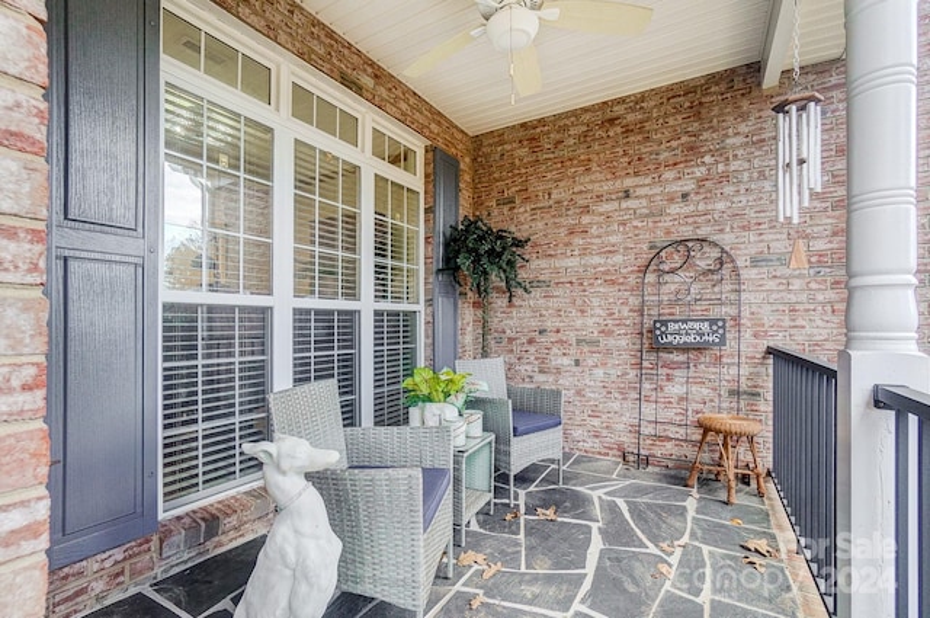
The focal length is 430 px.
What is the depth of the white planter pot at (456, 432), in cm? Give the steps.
Edge pixels: (457, 417), (457, 447)
Real span ≈ 18.6 cm
Span in pixels = 447 − 417 = 30 px
Depth = focal length × real span / span in pixels = 430 × 18.6 / 30 = 266.6 cm
